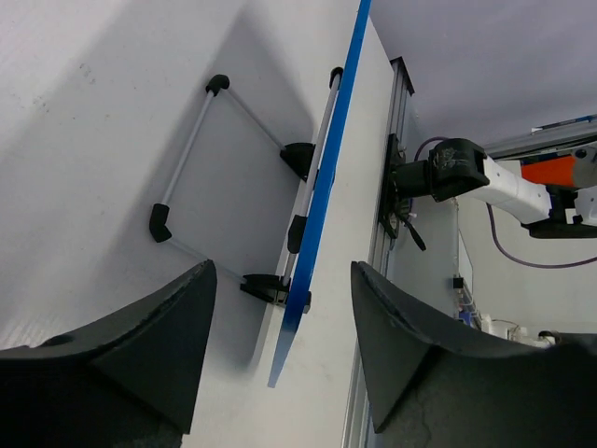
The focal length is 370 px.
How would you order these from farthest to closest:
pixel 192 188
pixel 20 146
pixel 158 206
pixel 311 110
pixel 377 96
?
pixel 377 96 > pixel 311 110 > pixel 192 188 > pixel 158 206 > pixel 20 146

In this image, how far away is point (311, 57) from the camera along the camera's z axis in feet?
1.50

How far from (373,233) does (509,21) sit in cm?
49.1

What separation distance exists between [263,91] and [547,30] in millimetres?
623

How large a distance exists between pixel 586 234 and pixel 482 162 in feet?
0.92

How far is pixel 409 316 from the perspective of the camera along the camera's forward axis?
8.4 centimetres

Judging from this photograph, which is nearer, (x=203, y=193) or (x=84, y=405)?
(x=84, y=405)

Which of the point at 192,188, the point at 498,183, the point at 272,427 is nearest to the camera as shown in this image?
the point at 192,188

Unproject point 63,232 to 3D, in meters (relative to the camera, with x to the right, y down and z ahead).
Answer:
(-0.126, 0.003, 0.197)

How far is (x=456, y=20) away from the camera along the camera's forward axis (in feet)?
2.25

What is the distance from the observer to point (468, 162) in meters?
0.55

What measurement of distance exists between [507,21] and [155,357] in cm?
83.1

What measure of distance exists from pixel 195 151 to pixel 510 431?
27.0 centimetres

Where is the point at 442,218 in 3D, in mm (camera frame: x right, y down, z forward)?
(386, -25, 966)

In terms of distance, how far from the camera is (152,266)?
0.24 metres

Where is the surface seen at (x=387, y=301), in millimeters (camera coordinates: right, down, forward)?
(24, 19, 95)

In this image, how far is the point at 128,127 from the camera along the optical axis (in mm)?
236

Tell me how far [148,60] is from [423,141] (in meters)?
0.76

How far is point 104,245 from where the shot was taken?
214mm

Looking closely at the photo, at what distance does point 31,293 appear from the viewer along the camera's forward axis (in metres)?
0.18

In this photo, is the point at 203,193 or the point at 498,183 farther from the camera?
the point at 498,183

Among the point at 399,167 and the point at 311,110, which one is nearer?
the point at 311,110

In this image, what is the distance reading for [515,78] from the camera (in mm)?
755
